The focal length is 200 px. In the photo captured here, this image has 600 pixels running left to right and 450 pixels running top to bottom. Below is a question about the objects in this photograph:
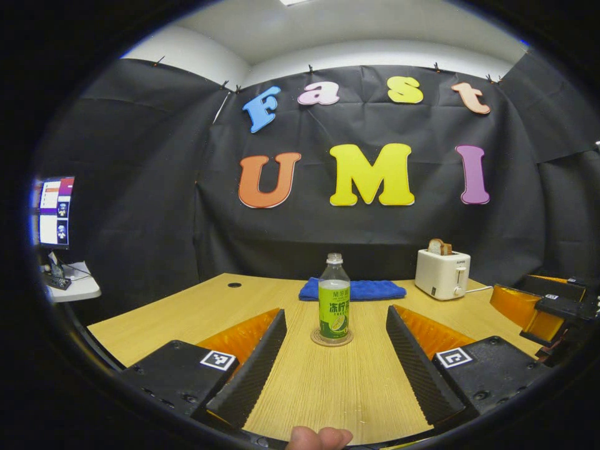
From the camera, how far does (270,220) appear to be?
32.41 inches

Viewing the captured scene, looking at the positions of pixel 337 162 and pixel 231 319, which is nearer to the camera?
pixel 231 319

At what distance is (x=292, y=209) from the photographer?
80.3 cm

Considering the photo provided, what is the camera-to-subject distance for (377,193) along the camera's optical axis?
0.71m

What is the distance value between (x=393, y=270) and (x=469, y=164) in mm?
638

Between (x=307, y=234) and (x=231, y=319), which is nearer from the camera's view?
(x=231, y=319)

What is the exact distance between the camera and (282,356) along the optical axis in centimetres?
28.2

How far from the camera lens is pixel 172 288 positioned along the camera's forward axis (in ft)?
2.50

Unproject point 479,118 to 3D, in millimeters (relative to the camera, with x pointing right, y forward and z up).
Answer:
(870, 554, 647)

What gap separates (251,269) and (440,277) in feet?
2.42

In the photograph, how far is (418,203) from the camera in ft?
2.17

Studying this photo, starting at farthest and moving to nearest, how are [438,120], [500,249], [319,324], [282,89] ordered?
[282,89], [438,120], [500,249], [319,324]

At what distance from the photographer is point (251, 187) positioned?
878 mm

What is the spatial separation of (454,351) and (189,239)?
40.67 inches

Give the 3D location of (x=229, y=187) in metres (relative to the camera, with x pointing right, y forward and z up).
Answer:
(-0.347, 0.909, 0.204)

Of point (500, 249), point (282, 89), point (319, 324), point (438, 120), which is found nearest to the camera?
point (319, 324)

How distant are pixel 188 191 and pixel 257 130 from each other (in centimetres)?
50.1

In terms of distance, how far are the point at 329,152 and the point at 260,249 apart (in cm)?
54.7

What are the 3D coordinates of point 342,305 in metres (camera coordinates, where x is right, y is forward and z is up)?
(0.071, 0.325, -0.165)

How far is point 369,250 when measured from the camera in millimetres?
699

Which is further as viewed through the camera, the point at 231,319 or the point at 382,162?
the point at 382,162

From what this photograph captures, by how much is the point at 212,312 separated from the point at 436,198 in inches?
34.30

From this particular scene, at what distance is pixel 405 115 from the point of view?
69.2cm
